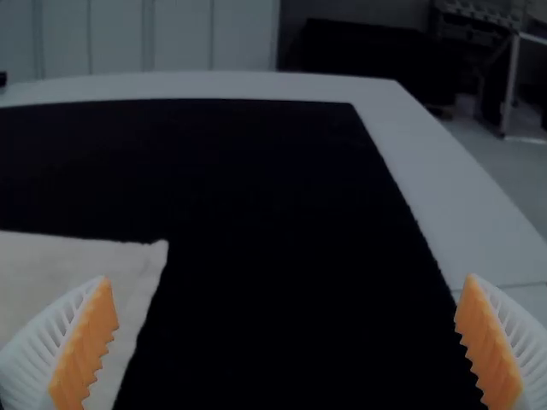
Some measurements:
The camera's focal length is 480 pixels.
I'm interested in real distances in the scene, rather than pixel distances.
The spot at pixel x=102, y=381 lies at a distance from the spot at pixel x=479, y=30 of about 416.1 cm.
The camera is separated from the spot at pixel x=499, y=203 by 59.0 cm.
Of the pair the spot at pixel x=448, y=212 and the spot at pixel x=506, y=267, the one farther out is the spot at pixel x=448, y=212.
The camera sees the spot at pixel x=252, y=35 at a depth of 334.7 cm.
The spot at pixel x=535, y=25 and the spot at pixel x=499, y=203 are 399.0 cm apart.
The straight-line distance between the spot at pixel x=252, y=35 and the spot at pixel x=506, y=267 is 324.3 cm.
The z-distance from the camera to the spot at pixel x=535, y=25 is 346.8 cm.
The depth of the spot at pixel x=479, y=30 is 355.4 cm.
